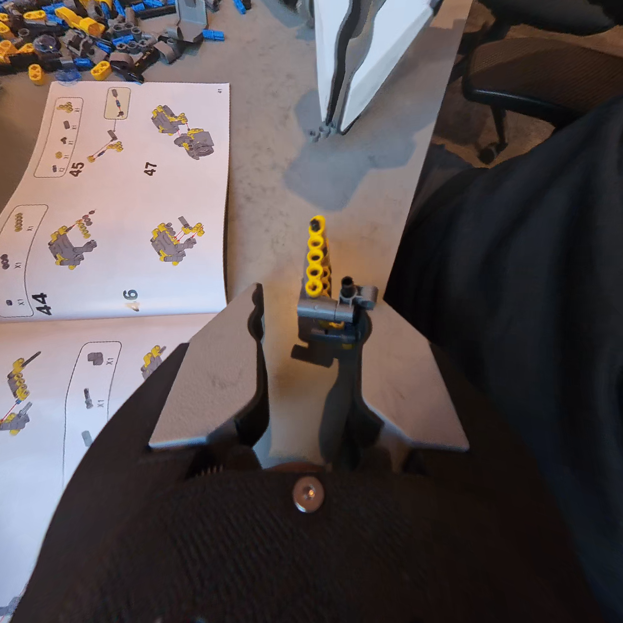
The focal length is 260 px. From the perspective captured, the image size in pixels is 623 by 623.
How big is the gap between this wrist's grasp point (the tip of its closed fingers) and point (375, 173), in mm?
103

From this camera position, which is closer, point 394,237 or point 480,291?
point 480,291

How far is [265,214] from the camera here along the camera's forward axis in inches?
6.90

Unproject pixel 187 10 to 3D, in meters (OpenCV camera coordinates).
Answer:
(-0.099, -0.240, 0.208)

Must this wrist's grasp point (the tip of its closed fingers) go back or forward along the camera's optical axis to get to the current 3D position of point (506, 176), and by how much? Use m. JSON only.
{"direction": "forward", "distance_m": 0.024}

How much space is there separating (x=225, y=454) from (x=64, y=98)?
10.66 inches

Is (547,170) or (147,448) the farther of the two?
(547,170)

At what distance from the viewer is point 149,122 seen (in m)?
0.186

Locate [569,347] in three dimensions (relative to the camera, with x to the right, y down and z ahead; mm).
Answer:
(115, 16, 116)

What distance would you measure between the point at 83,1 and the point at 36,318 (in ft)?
0.833

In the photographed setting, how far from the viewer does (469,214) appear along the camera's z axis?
0.177 metres

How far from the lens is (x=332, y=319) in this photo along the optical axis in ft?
0.365

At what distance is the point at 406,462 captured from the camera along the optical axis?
0.065m

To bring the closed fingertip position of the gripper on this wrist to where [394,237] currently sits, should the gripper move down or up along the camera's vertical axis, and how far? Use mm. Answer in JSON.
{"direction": "up", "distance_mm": 35}

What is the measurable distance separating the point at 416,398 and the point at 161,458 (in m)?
0.066

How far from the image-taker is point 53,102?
18.5 cm

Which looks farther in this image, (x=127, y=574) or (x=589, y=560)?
(x=589, y=560)

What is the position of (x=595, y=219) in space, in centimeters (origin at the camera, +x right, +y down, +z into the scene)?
(13.4, -4.3, 12.3)

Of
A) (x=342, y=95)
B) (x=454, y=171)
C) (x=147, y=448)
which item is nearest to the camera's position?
(x=147, y=448)

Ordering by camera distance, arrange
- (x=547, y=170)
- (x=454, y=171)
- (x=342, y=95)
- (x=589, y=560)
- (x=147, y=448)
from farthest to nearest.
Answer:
(x=454, y=171) > (x=342, y=95) > (x=547, y=170) > (x=589, y=560) > (x=147, y=448)

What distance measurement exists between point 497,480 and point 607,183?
0.159 metres

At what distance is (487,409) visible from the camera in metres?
0.070

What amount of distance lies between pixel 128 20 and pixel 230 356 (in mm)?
288

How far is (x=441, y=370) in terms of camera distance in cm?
8.2

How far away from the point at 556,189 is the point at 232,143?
0.203m

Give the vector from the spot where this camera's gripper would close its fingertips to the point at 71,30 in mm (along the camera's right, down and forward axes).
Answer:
(-184, -201, 49)

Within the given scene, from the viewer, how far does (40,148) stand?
0.572ft
